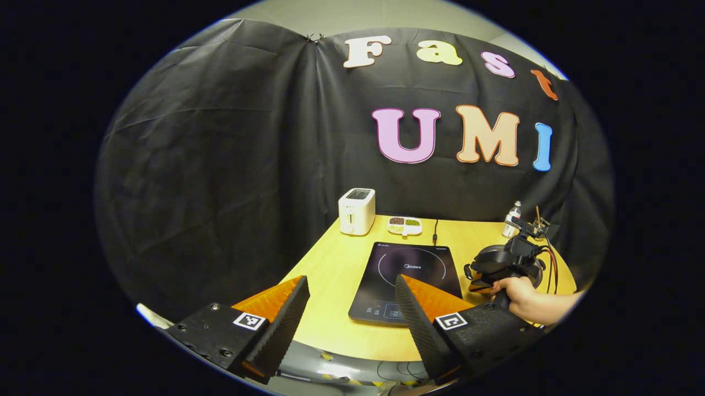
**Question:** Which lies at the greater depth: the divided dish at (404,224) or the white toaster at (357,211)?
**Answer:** the divided dish

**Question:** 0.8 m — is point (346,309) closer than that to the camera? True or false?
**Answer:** true

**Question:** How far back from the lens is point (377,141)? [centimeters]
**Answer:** 76.9 cm

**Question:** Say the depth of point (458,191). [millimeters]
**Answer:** 720 mm

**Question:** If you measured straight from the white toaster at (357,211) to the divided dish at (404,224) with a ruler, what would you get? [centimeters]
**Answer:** 26.1 cm

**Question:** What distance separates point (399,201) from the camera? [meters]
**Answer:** 0.833 m

